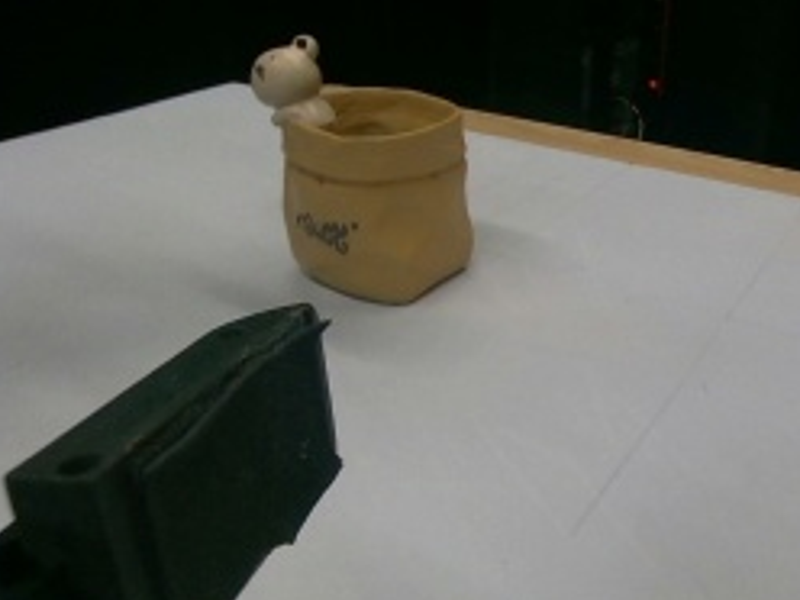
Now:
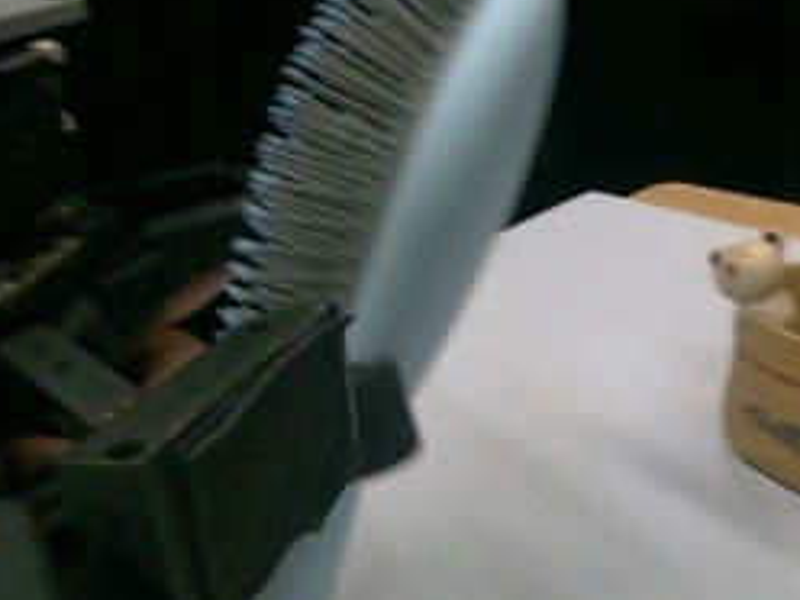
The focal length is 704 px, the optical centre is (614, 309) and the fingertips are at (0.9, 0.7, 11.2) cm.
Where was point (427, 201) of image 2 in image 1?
out of view
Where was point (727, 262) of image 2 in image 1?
[257, 64]
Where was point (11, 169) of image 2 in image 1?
out of view
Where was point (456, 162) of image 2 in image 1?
out of view
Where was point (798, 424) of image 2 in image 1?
[336, 222]
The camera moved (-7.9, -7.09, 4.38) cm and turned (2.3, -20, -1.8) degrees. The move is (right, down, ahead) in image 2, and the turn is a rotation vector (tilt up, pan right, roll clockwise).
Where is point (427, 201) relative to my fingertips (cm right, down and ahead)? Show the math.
In image 1: out of view, so can't triangulate
Depth ≈ 12.2 cm
Right of the camera = (x − centre x) × depth ÷ focal length = (427 − 614) × 12.2 ÷ 704 = -3.2 cm
Down from the camera = (y − centre y) × depth ÷ focal length = (201 − 309) × 12.2 ÷ 704 = -1.9 cm
Offset = (right, down, depth) − fingertips = (-3.2, -1.9, 12.2) − (0.9, 0.7, 11.2) = (-4.1, -2.6, 1.0) cm
Is that point where the fingertips would close? no
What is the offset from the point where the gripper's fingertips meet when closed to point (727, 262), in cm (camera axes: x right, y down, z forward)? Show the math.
In image 1: (257, 64)
Lens distortion: small
With the camera's turn undone = (257, 64) rotated by (-2.3, 20, 1.8) degrees = (538, 112)
Parallax in x = 538 − 727 = -189 px
Pixels from centre = 538 − 614 = -76 px
Depth = (focal length × move right − pixels from centre × move ahead) ÷ parallax = (704 × (-7.9) − (-76) × 4.38) ÷ (-189) = (-5561.6 − (-332.88)) ÷ (-189) = -5228.72 ÷ (-189) = 27.7 cm
Right of the camera = (x − centre x) × depth ÷ focal length = (727 − 614) × 27.7 ÷ 704 = 4.4 cm
Down from the camera = (y − centre y) × depth ÷ focal length = (262 − 309) × 27.7 ÷ 704 = -1.8 cm
Offset = (right, down, depth) − fingertips = (4.4, -1.8, 27.7) − (0.9, 0.7, 11.2) = (3.5, -2.5, 16.5) cm
Is that point where the fingertips would close? no
